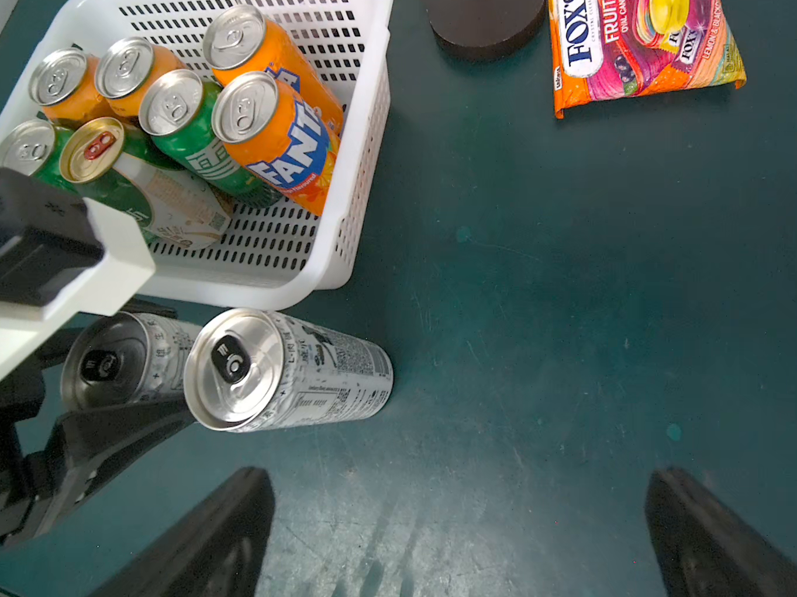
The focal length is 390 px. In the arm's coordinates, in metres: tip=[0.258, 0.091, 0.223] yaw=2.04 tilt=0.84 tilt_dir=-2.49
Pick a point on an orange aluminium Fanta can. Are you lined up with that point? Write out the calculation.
Orange aluminium Fanta can: at (270, 129)
Spot straight below the gripper: (508, 449)
Error right in the picture: about -0.147 m
Error up in the picture: about 0.193 m
Picture right, in the arm's axes = (cos(yaw), sin(yaw)) = (cos(2.04), sin(2.04)) = (-0.452, 0.892)
Picture up, in the arm's axes = (-sin(yaw), cos(yaw)) = (-0.892, -0.452)
Move = error right * picture right + error up * picture up = -0.147 * (-0.452, 0.892) + 0.193 * (-0.892, -0.452) = (-0.106, -0.218) m
Target = tip + move = (0.258, 0.091) + (-0.106, -0.218) = (0.152, -0.127) m
Length of the move = sqrt((-0.106)^2 + (-0.218)^2) = 0.242 m
Lined up (within 0.02 m)? 0.242 >= 0.02, so no
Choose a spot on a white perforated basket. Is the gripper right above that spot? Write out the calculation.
White perforated basket: at (282, 253)
Spot straight below the gripper: (508, 449)
Error right in the picture: about -0.208 m
Error up in the picture: about 0.159 m
Picture right, in the arm's axes = (cos(yaw), sin(yaw)) = (cos(2.04), sin(2.04)) = (-0.452, 0.892)
Picture up, in the arm's axes = (-sin(yaw), cos(yaw)) = (-0.892, -0.452)
Move = error right * picture right + error up * picture up = -0.208 * (-0.452, 0.892) + 0.159 * (-0.892, -0.452) = (-0.048, -0.257) m
Target = tip + move = (0.258, 0.091) + (-0.048, -0.257) = (0.210, -0.166) m
Length of the move = sqrt((-0.048)^2 + (-0.257)^2) = 0.261 m
Lined up (within 0.02 m)? 0.261 >= 0.02, so no
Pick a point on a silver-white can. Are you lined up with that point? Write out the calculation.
Silver-white can: at (273, 370)
Spot straight below the gripper: (508, 449)
Error right in the picture: about -0.101 m
Error up in the picture: about 0.038 m
Picture right, in the arm's axes = (cos(yaw), sin(yaw)) = (cos(2.04), sin(2.04)) = (-0.452, 0.892)
Picture up, in the arm's axes = (-sin(yaw), cos(yaw)) = (-0.892, -0.452)
Move = error right * picture right + error up * picture up = -0.101 * (-0.452, 0.892) + 0.038 * (-0.892, -0.452) = (0.012, -0.107) m
Target = tip + move = (0.258, 0.091) + (0.012, -0.107) = (0.270, -0.016) m
Length of the move = sqrt(0.012^2 + (-0.107)^2) = 0.108 m
Lined up (within 0.02 m)? 0.108 >= 0.02, so no
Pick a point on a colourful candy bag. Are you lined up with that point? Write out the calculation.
Colourful candy bag: at (640, 27)
Spot straight below the gripper: (508, 449)
Error right in the picture: about 0.130 m
Error up in the picture: about 0.318 m
Picture right, in the arm's axes = (cos(yaw), sin(yaw)) = (cos(2.04), sin(2.04)) = (-0.452, 0.892)
Picture up, in the arm's axes = (-sin(yaw), cos(yaw)) = (-0.892, -0.452)
Move = error right * picture right + error up * picture up = 0.130 * (-0.452, 0.892) + 0.318 * (-0.892, -0.452) = (-0.342, -0.028) m
Target = tip + move = (0.258, 0.091) + (-0.342, -0.028) = (-0.084, 0.063) m
Length of the move = sqrt((-0.342)^2 + (-0.028)^2) = 0.343 m
Lined up (within 0.02 m)? 0.343 >= 0.02, so no
